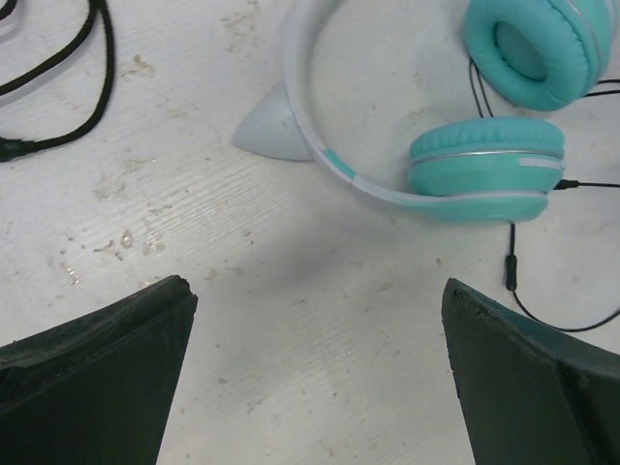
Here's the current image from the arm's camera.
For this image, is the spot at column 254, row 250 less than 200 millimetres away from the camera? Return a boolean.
false
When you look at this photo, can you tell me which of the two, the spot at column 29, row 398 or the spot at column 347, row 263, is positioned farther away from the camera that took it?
It's the spot at column 347, row 263.
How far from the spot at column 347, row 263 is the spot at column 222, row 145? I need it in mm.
Around 110 millimetres.
